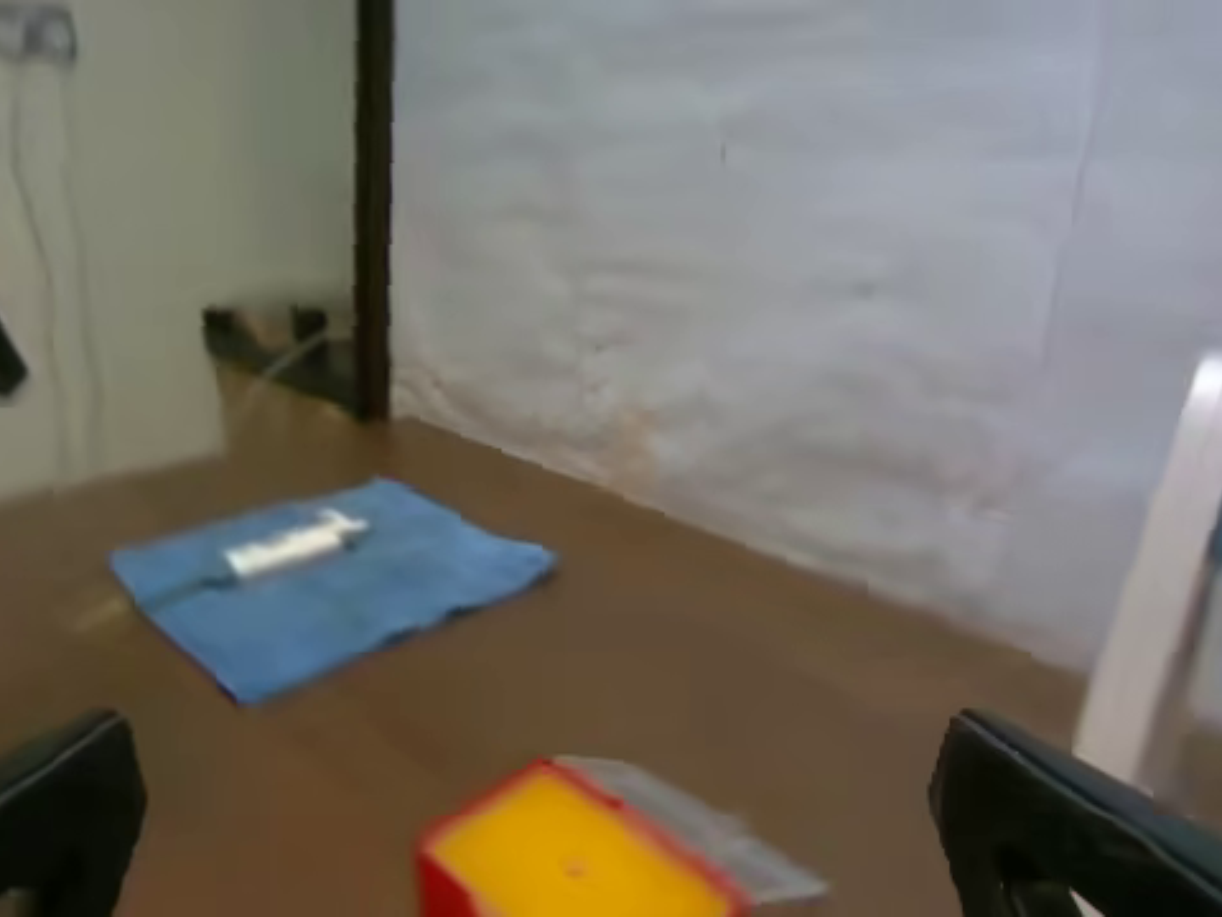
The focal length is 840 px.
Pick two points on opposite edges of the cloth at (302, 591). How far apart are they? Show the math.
Actual size ≈ 30.1 cm
Opposite edges: (166, 632), (493, 536)
Apparent size = √((493 - 166)² + (632 - 536)²) = 341 px
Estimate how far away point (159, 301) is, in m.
1.870
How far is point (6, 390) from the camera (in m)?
0.330
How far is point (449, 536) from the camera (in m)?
0.819
